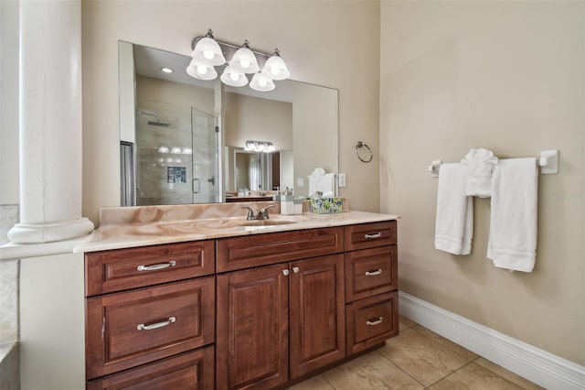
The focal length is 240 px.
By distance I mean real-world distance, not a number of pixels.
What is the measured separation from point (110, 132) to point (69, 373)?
3.64 feet

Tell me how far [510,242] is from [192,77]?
2.16 m

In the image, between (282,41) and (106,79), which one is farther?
(282,41)

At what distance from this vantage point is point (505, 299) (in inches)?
59.7

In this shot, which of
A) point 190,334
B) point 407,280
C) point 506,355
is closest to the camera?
point 190,334

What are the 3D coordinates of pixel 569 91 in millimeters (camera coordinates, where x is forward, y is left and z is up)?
(1269, -1442, 541)

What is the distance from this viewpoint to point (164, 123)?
1.47m

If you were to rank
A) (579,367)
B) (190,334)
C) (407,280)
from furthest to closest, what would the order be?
(407,280) > (579,367) > (190,334)

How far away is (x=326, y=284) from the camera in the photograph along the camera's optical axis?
1367mm

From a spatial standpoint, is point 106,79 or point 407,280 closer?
point 106,79

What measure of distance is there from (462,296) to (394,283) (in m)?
0.55

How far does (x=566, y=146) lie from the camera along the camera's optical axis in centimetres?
128

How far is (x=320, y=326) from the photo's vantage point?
4.41ft

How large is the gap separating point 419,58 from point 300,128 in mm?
1146

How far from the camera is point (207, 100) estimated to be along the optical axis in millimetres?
1601

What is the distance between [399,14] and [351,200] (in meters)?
1.70

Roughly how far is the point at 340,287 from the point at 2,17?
2096mm

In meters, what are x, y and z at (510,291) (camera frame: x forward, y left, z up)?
(1.49, -1.34, -0.59)

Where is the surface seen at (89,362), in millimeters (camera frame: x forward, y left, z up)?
(856, 716, -590)

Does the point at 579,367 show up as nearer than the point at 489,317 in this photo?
Yes

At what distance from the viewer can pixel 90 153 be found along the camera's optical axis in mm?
1307

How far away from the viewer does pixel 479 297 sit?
164 cm

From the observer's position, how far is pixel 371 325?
1538 mm
